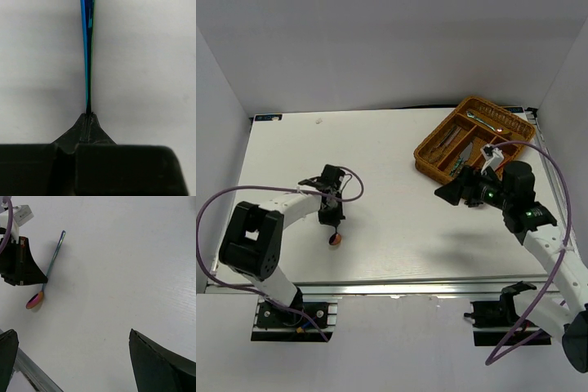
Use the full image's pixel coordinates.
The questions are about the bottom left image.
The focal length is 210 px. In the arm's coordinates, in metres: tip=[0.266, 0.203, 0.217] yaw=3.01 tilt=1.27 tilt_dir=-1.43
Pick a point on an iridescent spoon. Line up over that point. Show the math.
Iridescent spoon: pixel (35, 300)
Going straight down, the gripper lands at: (169, 353)
Error right in the image ≈ -0.284 m
Error up in the image ≈ 0.134 m
Image right, in the arm's axes = (cos(yaw), sin(yaw)) = (cos(3.01), sin(3.01)) = (-0.991, 0.131)
Image up, in the arm's axes = (-sin(yaw), cos(yaw)) = (-0.131, -0.991)
Move = error right * image right + error up * image up = -0.284 * (-0.991, 0.131) + 0.134 * (-0.131, -0.991) = (0.264, -0.170) m
New position = tip + move = (0.266, 0.203) + (0.264, -0.170) = (0.530, 0.033) m
Distance to move = sqrt(0.264^2 + (-0.170)^2) = 0.314 m
Lined up before moving (within 0.02 m)? 0.314 >= 0.02, so no
